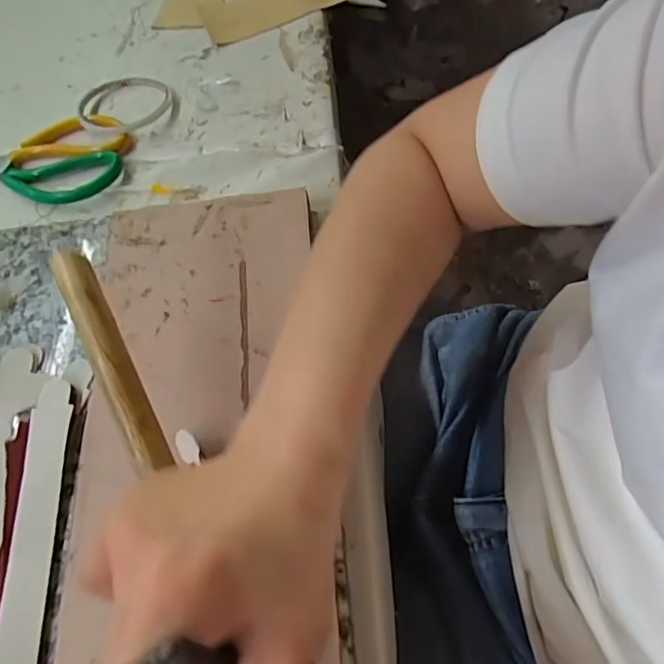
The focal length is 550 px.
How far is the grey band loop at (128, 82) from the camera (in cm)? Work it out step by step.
Edges: (77, 115), (172, 96)
Real size: about 9.3 cm
Apparent size = sqrt((172 - 77)^2 + (115 - 96)^2) = 97 px
Distance = focal length * real size / apparent size = 550 * 9.3 / 97 = 52.7 cm
